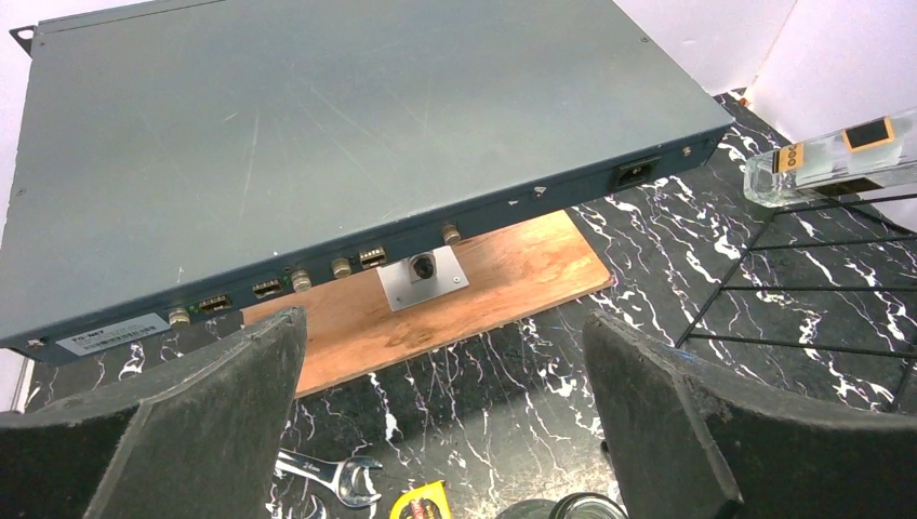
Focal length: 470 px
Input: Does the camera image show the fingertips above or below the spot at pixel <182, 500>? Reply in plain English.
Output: In the camera image, the fingertips are above the spot at pixel <182, 500>.
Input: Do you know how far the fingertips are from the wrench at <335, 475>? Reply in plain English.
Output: 38.1 cm from the fingertips.
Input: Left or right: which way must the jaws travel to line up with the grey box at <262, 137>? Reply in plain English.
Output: Looks like left.
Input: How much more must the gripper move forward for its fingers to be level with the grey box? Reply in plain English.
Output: 16.8 cm in the pointing direction.
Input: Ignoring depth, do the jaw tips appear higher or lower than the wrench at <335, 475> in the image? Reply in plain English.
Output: The jaw tips are higher in the image.
